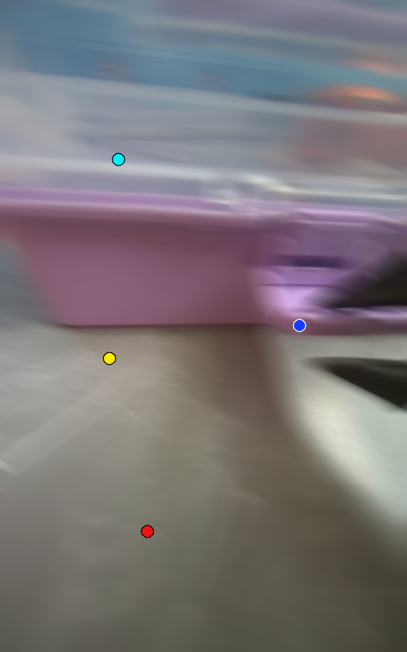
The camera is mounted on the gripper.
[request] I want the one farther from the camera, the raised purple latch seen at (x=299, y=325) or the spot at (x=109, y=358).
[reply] The spot at (x=109, y=358).
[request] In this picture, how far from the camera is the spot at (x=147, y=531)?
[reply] 0.08m.
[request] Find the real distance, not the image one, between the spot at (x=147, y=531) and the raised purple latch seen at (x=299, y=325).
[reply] 0.09m.
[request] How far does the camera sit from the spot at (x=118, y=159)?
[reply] 0.08m.
